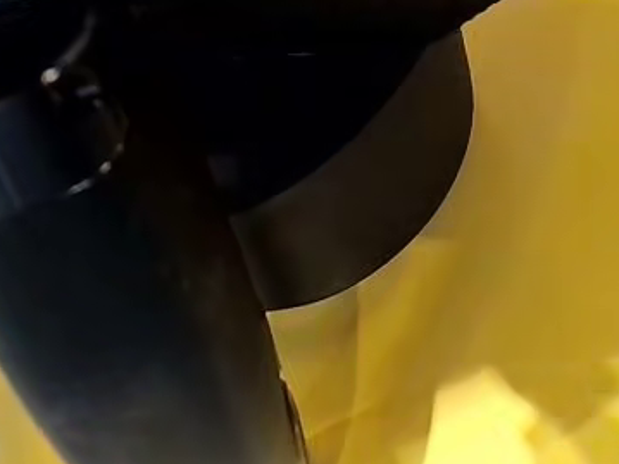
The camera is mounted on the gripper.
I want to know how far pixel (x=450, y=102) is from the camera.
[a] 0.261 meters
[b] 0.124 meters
[b] 0.124 meters
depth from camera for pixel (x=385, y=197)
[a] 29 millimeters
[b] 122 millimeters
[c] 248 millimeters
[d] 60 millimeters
[b] 122 millimeters
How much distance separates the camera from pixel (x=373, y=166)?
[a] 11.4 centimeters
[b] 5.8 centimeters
[a] 11.4 centimeters
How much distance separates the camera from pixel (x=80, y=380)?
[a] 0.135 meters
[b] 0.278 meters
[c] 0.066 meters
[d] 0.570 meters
[c] 0.066 meters
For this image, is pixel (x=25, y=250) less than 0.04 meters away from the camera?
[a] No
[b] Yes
[a] No
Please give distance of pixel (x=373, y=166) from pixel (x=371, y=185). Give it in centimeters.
0.5 centimeters
